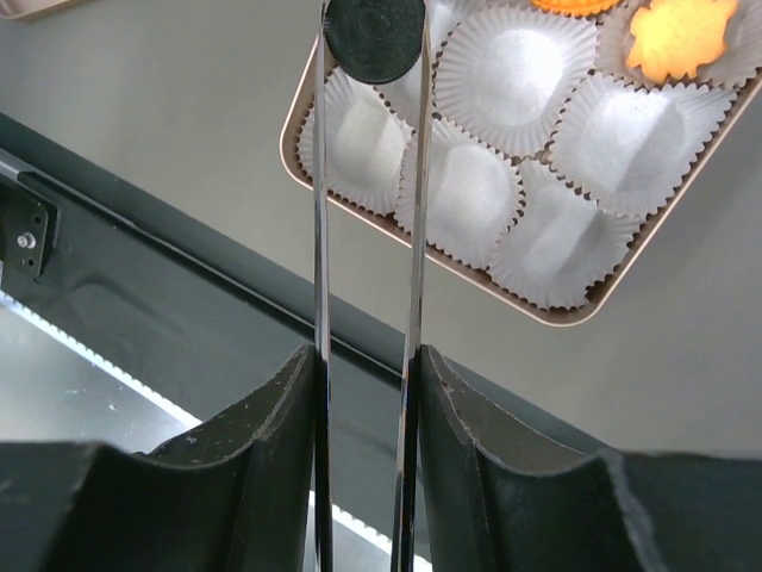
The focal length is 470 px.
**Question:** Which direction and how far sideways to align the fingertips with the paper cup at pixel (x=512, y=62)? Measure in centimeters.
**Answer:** Right 6.9cm

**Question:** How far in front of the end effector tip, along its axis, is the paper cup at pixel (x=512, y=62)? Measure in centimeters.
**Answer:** 15.1cm

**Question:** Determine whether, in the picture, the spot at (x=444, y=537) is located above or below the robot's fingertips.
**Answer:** Below

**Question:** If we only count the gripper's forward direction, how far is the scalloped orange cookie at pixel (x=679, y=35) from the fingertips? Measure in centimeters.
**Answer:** 14.7cm

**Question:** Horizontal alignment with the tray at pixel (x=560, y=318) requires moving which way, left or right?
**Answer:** Right

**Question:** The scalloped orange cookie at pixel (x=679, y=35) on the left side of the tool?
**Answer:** Nope

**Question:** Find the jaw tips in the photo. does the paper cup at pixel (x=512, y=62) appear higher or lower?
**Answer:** Higher

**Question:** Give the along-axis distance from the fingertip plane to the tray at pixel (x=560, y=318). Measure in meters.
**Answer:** 0.059m

